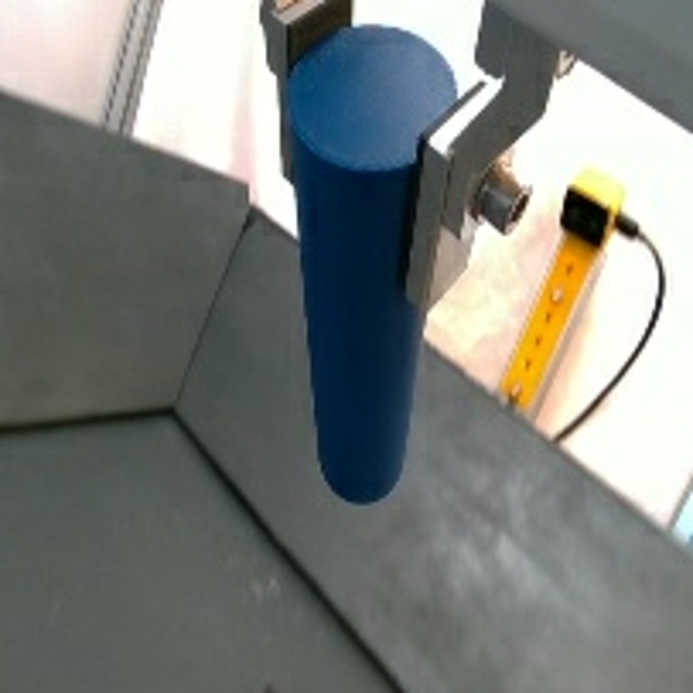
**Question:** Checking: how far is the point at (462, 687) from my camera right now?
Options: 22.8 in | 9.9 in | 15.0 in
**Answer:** 15.0 in

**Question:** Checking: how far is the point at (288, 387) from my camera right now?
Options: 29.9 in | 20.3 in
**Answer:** 20.3 in

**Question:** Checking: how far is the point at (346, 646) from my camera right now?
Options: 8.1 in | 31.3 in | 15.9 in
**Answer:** 15.9 in

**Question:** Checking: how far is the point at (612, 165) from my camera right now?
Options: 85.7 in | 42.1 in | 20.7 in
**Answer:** 20.7 in

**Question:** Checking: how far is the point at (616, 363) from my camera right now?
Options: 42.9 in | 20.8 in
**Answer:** 20.8 in

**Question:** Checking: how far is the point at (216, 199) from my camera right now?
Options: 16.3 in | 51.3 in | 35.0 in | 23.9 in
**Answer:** 23.9 in

